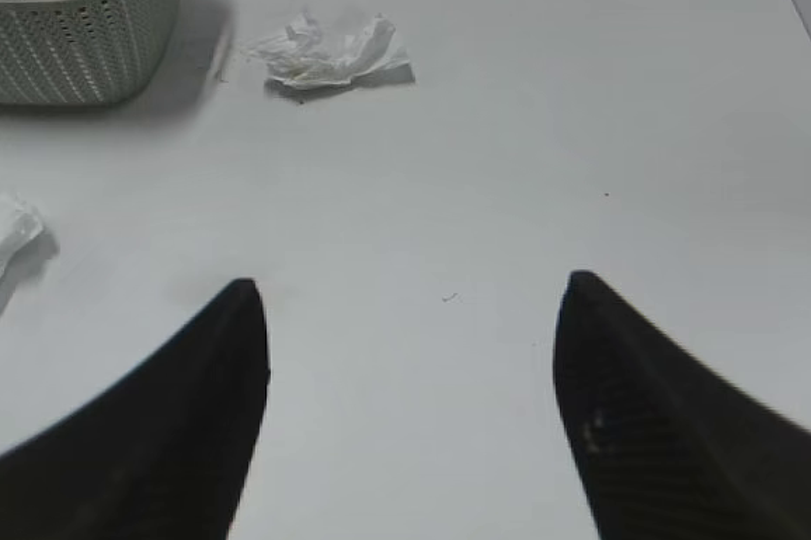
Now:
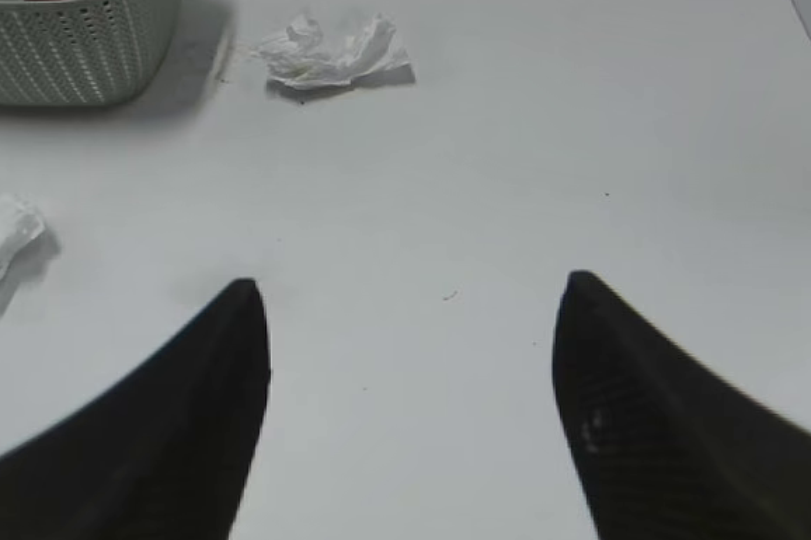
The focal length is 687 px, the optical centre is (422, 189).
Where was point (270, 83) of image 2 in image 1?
[269, 83]
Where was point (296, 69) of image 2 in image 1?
[295, 68]
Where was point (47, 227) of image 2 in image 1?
[45, 228]
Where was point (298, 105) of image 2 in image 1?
[297, 105]
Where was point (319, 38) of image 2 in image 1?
[318, 37]
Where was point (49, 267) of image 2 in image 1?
[48, 267]
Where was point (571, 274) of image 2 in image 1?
[572, 274]
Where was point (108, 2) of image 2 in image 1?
[106, 1]
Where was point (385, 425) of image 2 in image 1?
[384, 426]
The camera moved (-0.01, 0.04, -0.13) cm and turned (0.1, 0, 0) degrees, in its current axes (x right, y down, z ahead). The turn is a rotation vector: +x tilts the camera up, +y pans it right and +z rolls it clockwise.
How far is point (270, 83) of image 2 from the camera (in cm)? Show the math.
Same point in image 1: (269, 83)
Lens distortion: small
Corrected for the turn = (269, 83) rotated by (-0.1, 0, 0) degrees = (269, 84)
Parallax in x = 269 - 270 = -1 px, too small to triangulate
Depth by eye ~ 45.7 cm
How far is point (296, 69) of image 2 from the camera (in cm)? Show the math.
Same point in image 1: (295, 68)
Lens distortion: small
Corrected for the turn = (295, 68) rotated by (-0.1, 0, 0) degrees = (295, 69)
Parallax in x = 295 - 296 = -1 px, too small to triangulate
Depth by eye ~ 43.3 cm
